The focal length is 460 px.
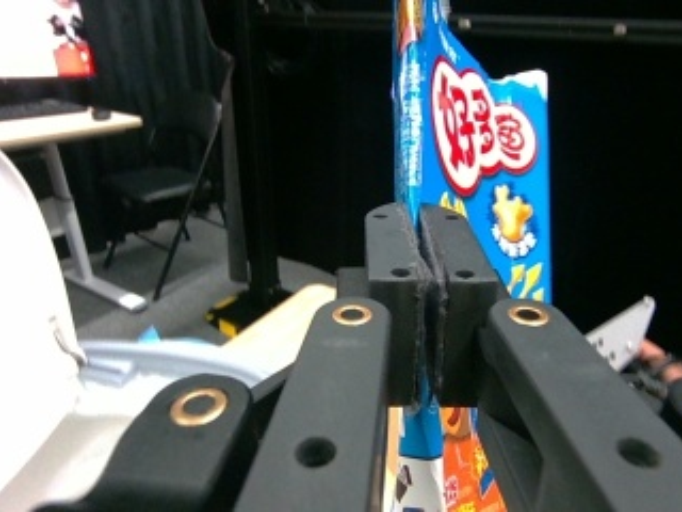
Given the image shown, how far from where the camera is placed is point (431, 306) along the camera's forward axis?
9.0cm

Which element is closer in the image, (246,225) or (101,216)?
(246,225)

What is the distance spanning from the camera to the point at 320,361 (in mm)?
66

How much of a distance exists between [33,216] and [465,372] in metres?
0.211

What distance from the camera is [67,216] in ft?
6.625

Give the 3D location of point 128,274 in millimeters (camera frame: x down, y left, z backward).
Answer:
(85, 985, -2245)

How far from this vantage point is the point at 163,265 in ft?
7.570

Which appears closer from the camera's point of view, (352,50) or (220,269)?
(352,50)

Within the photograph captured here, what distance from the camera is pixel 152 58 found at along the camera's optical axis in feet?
7.463

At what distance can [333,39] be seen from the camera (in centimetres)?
135.9

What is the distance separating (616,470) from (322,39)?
4.909ft

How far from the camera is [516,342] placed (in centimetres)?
6.8

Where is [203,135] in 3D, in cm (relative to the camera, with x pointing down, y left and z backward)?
(-53.5, 60.6, -211.1)

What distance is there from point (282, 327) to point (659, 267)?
3.089ft

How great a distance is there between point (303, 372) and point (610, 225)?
1.239 metres

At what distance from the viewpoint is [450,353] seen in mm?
86

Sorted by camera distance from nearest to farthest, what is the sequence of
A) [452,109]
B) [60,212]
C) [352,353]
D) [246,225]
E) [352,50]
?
[352,353]
[452,109]
[352,50]
[246,225]
[60,212]

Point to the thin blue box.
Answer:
(482, 137)
